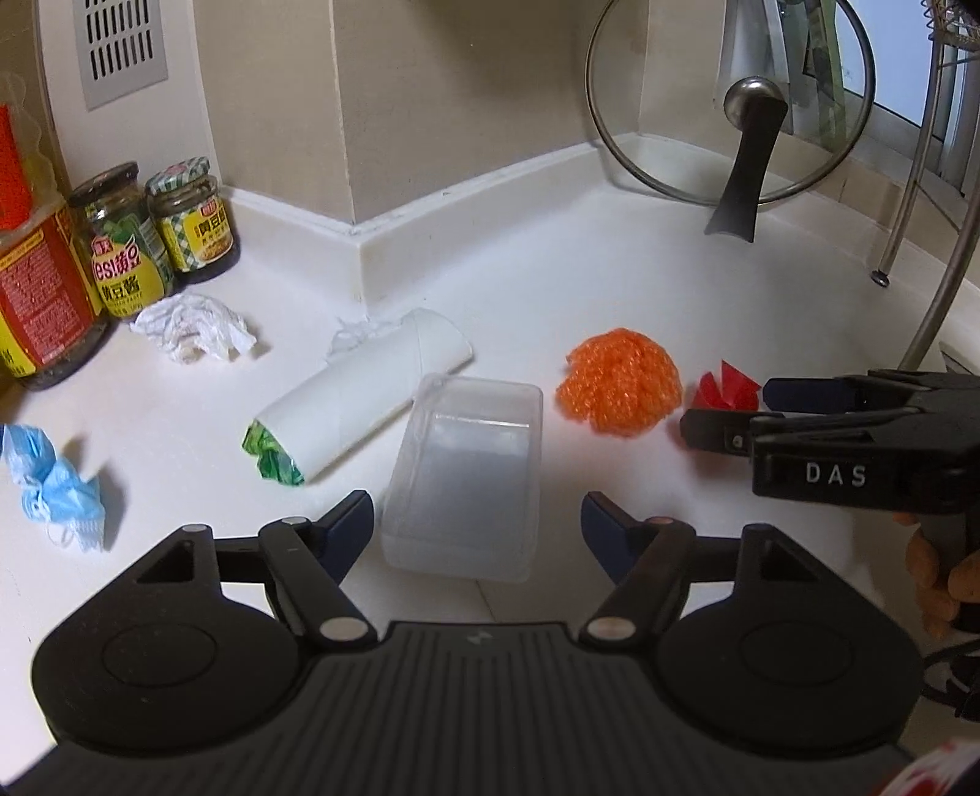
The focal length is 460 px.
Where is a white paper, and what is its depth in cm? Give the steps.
Pixel: (372, 382)
Opposite edges: (343, 355), (390, 417)
Size in the image = √((390 − 343)² + (417 − 355)²) = 78 px
True size ≈ 3.8 cm
Depth = focal length × true size / size in the image = 460 × 3.8 / 78 = 22.4 cm
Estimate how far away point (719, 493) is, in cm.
19.3
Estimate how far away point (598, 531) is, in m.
0.12
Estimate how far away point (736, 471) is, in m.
0.20
